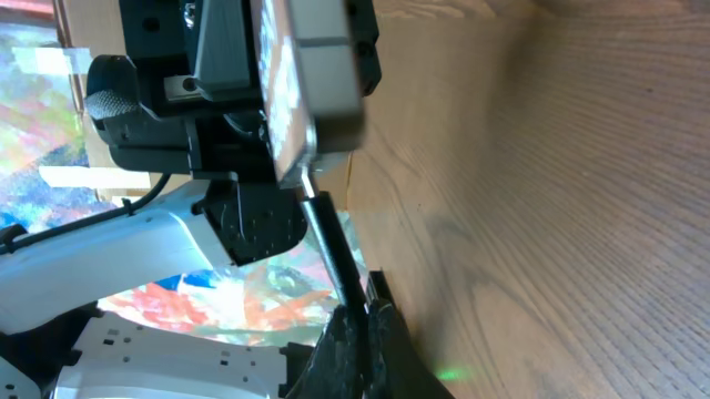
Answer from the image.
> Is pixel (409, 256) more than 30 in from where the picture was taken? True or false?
False.
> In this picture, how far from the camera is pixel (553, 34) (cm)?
23.2 cm.
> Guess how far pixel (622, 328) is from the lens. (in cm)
17.7 cm.
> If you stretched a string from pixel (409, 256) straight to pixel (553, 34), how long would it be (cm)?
30.9 cm.
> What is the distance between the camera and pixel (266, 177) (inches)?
9.2 in.
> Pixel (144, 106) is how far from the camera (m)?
0.142 m.
